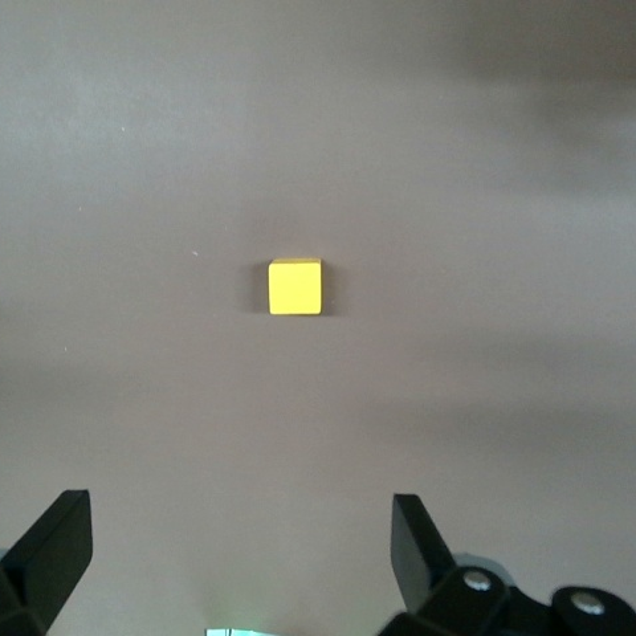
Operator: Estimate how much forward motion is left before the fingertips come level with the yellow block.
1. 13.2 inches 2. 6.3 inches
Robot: 1.
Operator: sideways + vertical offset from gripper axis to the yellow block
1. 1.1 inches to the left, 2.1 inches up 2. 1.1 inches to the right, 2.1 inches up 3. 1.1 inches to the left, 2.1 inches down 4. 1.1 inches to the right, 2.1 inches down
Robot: 2.
